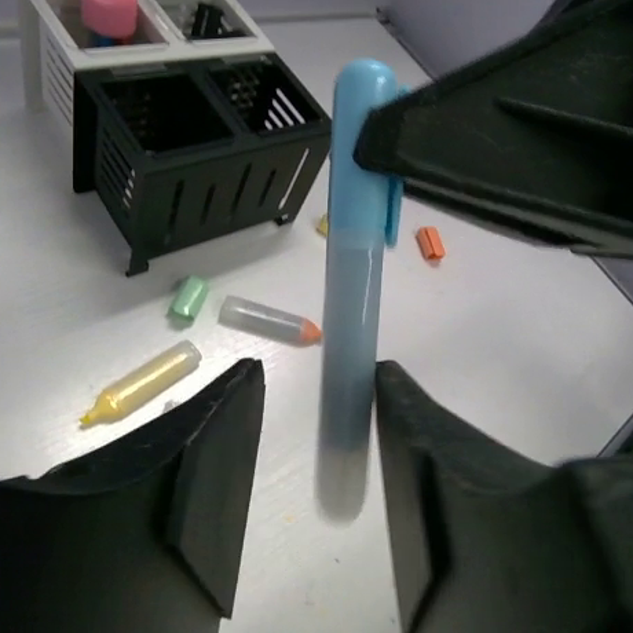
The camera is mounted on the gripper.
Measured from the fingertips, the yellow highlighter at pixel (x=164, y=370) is 0.305 m away.
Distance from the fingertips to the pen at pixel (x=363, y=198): 0.049 m.
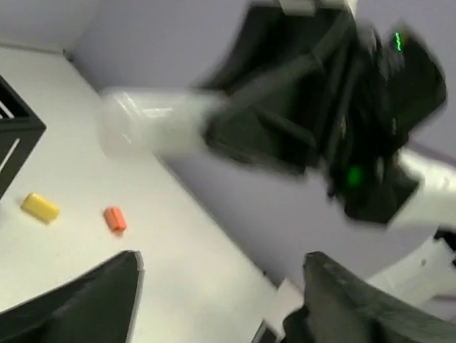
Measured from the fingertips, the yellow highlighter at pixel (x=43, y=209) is 0.449 m away.
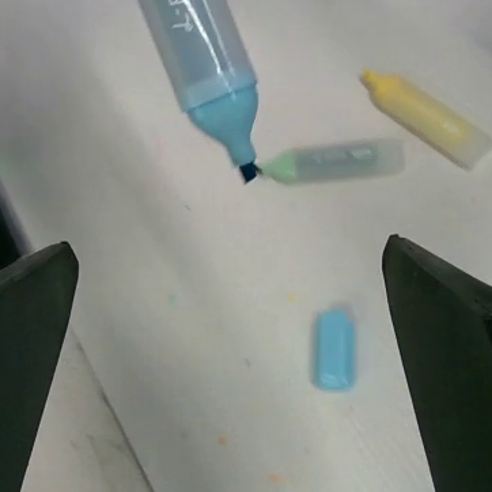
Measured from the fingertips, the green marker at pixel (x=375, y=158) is 0.227 m away.
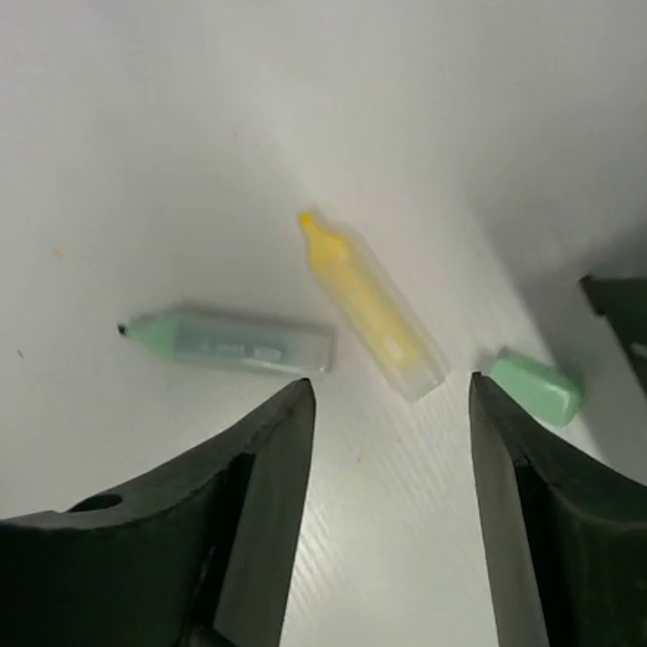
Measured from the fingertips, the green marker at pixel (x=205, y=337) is 0.157 m away.
